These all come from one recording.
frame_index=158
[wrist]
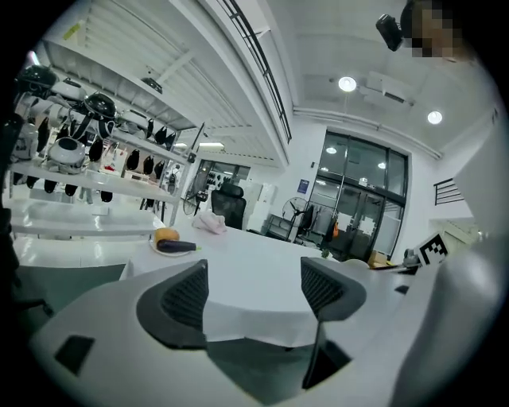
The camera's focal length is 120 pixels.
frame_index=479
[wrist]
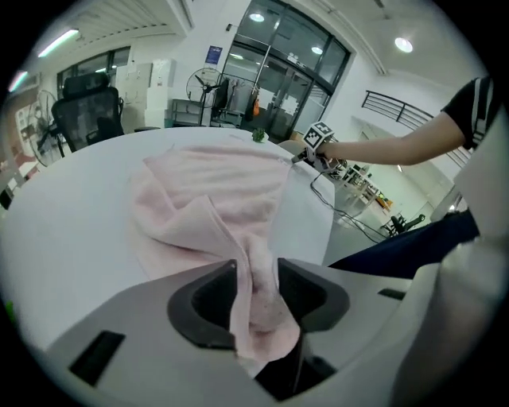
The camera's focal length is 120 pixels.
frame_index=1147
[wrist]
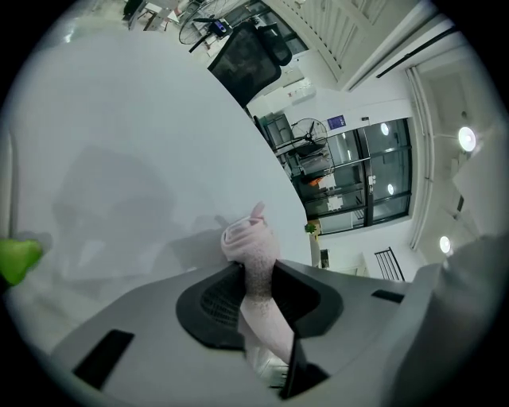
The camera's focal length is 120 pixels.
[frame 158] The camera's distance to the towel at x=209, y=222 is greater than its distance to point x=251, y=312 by 39 cm.
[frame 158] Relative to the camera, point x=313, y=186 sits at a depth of 361 cm.
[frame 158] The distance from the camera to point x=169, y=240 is 33 cm.
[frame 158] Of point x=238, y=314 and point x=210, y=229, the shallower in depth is point x=238, y=314.
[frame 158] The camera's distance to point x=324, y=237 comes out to 332 cm.
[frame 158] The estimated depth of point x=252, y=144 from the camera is 339 cm.
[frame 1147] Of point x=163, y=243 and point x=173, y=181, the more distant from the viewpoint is point x=173, y=181.
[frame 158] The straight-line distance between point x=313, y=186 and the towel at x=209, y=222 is 374 cm.
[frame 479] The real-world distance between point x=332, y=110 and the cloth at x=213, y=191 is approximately 478 cm.
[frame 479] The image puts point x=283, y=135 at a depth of 363 cm.
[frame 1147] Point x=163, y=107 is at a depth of 11 cm.
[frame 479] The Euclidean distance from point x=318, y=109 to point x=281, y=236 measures 496 cm.
